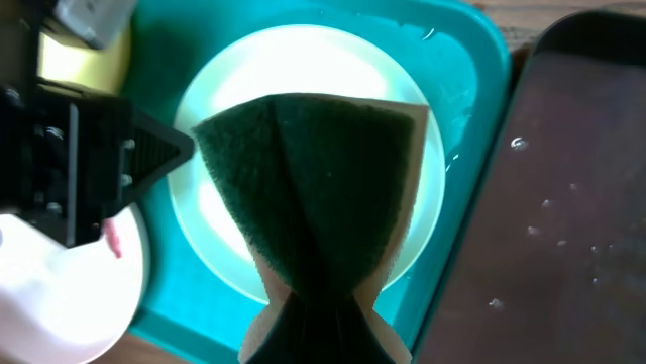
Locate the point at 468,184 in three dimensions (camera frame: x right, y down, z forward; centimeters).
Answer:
(9.0, 0.2, 19.7)

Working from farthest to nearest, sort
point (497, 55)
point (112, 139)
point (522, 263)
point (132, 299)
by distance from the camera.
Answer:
point (132, 299) → point (522, 263) → point (497, 55) → point (112, 139)

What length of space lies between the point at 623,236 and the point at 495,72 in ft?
0.402

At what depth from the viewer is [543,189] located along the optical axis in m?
0.197

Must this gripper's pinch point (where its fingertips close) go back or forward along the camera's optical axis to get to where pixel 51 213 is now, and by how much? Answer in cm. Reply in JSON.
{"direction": "forward", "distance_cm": 5.4}

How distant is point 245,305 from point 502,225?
0.644ft

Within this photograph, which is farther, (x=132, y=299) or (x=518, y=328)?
(x=132, y=299)

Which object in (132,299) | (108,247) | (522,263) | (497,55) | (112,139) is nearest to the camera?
(112,139)

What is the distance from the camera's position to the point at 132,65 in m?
0.256

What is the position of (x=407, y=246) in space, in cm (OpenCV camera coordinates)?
(5.8, 4.4, 22.0)

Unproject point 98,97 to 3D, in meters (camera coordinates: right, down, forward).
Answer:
(-0.101, -0.038, 0.148)

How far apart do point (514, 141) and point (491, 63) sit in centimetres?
4.8

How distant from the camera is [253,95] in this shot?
233mm

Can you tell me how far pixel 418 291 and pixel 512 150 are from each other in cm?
10.8

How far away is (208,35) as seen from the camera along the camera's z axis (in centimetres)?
23.7

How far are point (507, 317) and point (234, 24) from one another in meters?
0.272

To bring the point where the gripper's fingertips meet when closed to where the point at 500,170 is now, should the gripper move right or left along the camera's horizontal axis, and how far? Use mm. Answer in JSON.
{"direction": "right", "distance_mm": 111}

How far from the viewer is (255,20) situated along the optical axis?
0.228 metres

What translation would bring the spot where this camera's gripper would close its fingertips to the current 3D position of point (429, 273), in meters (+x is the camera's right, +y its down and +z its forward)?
(0.072, 0.026, 0.119)

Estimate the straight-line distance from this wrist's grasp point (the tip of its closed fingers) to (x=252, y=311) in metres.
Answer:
0.187

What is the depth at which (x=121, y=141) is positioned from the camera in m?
0.168

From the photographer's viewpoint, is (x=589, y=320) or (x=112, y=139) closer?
(x=112, y=139)

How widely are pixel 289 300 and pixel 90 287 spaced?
0.295 metres

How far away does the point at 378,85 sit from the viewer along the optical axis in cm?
21.3

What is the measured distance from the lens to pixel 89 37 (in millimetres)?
160

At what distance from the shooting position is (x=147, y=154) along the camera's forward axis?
7.89 inches

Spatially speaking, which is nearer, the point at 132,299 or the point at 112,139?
the point at 112,139
